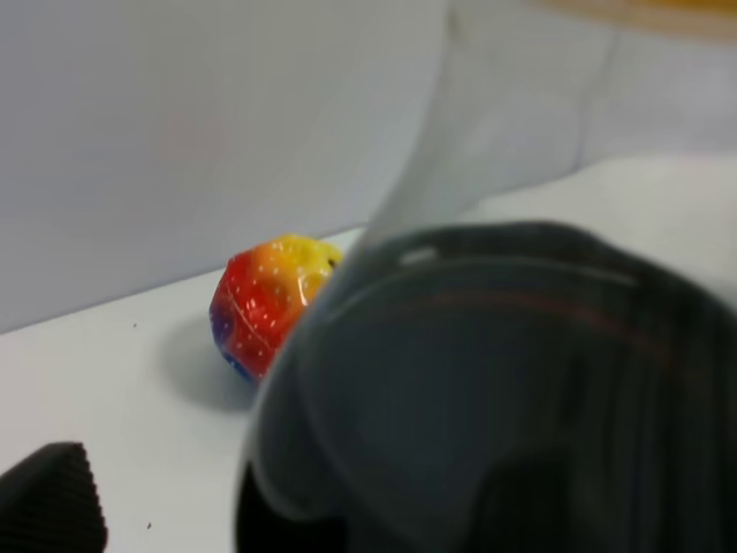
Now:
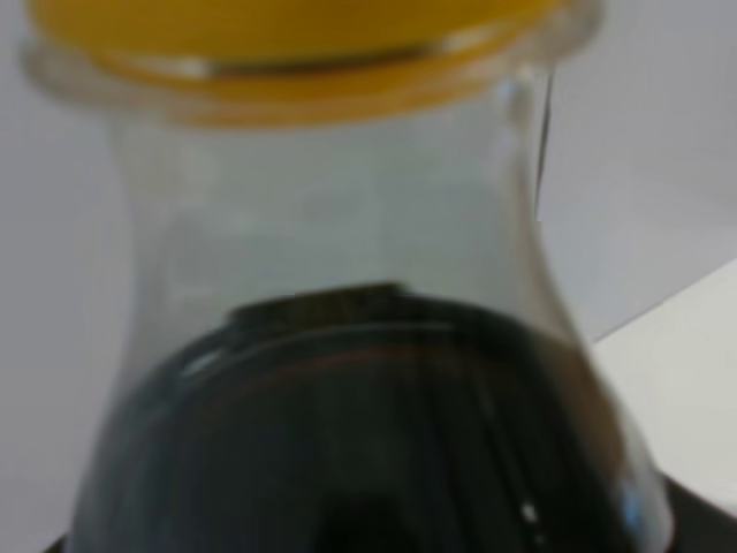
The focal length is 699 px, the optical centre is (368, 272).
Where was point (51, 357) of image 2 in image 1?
out of view
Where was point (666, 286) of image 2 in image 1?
out of view
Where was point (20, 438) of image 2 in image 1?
[103, 38]
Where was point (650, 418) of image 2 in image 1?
out of view
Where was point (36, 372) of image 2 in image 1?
out of view
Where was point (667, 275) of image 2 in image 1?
out of view
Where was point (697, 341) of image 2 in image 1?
out of view
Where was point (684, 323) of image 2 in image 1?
out of view
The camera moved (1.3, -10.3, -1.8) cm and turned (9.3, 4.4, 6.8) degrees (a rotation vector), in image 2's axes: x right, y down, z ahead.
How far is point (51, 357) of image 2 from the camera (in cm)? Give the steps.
In image 1: out of view, so can't triangulate
Depth by eye ≈ 29.8 cm
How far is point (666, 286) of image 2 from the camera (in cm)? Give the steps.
In image 1: out of view, so can't triangulate
Depth by eye ≈ 59.0 cm
